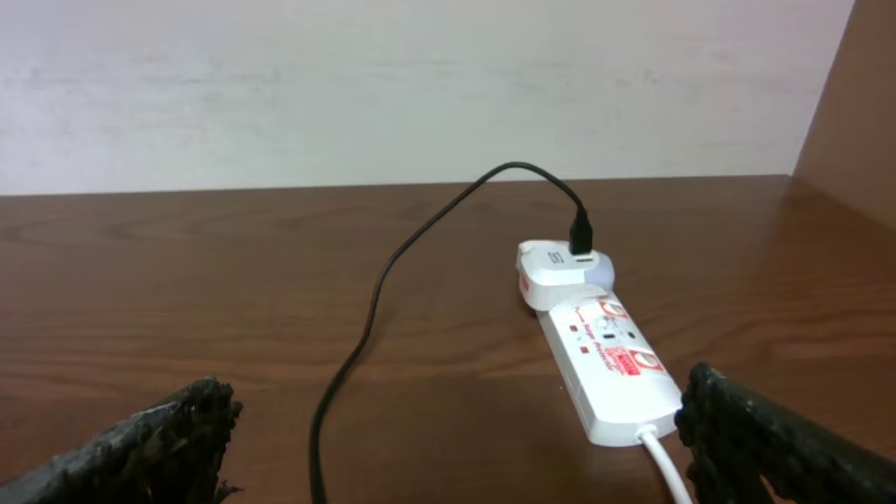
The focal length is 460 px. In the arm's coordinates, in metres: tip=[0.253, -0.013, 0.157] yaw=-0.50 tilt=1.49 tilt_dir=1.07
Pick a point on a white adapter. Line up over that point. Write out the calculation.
White adapter: at (560, 266)
Going straight down, the gripper lands: below the image
Gap right in the image ≈ 0.084 m
Gap up in the image ≈ 0.227 m
Image right, in the arm's axes = (cos(yaw), sin(yaw)) = (cos(-0.50), sin(-0.50)) = (0.878, -0.479)
Image up, in the arm's axes = (-sin(yaw), cos(yaw)) = (0.479, 0.878)
Move = gap right × image right + gap up × image up = 0.084 × (0.878, -0.479) + 0.227 × (0.479, 0.878) = (0.182, 0.159) m
Goal = tip + move = (0.253, -0.013) + (0.182, 0.159) = (0.435, 0.146) m
Distance to move = √(0.182² + 0.159²) = 0.242 m
Lined up to begin with (within 0.02 m)? 0.242 ≥ 0.02, so no
